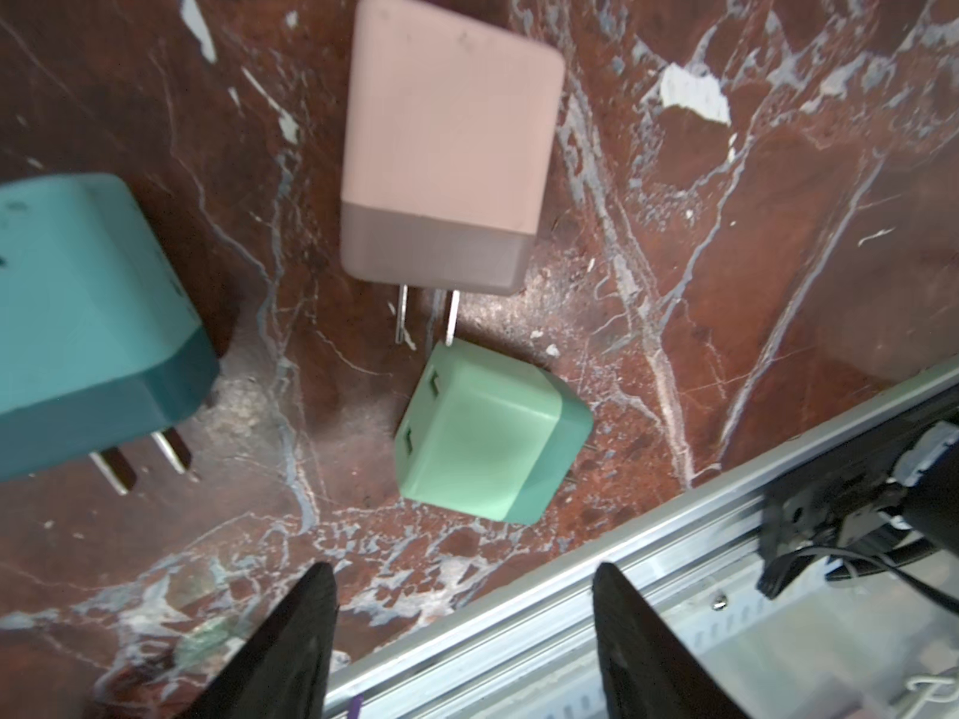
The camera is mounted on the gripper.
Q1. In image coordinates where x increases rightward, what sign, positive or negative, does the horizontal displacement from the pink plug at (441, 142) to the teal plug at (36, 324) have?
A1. Negative

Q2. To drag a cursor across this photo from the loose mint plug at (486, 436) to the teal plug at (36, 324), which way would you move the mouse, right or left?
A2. Left

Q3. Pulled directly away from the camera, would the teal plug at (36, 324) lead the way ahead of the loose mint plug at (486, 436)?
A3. No

